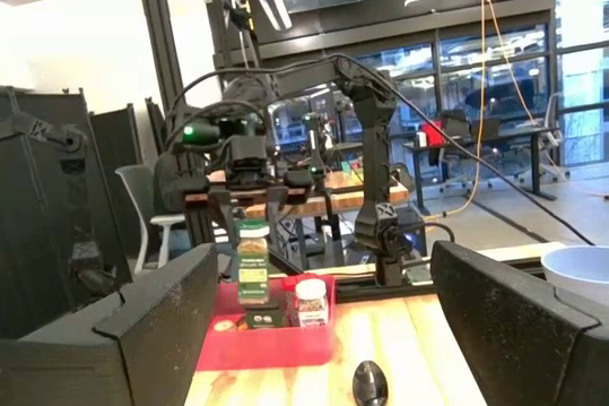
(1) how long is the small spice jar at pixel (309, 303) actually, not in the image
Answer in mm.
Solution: around 69 mm
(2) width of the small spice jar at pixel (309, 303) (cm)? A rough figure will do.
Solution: around 4 cm
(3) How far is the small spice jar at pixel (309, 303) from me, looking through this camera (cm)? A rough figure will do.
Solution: around 55 cm
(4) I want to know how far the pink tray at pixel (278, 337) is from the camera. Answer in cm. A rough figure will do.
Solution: around 53 cm
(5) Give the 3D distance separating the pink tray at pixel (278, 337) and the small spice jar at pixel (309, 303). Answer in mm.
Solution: around 65 mm
